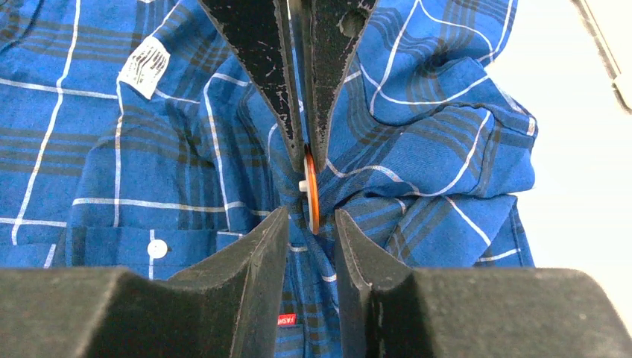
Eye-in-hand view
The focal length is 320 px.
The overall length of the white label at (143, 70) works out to 4.3 cm.
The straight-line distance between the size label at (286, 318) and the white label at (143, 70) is 21.6 cm.
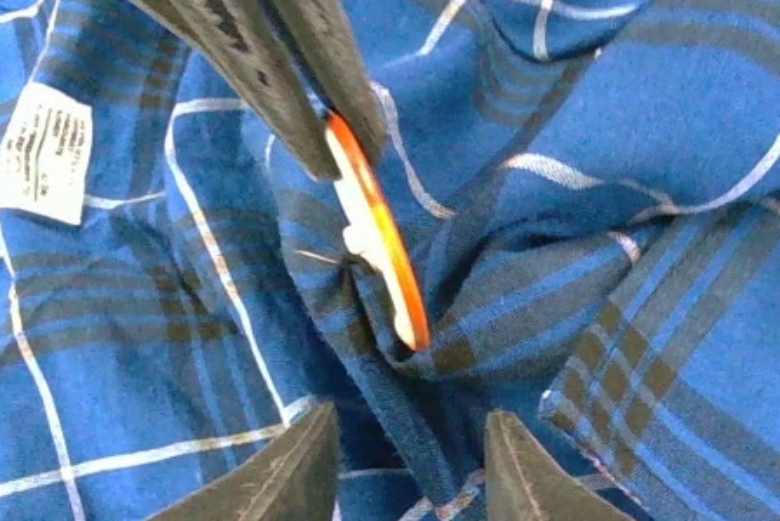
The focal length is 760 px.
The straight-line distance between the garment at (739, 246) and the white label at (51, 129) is 22.2 cm.
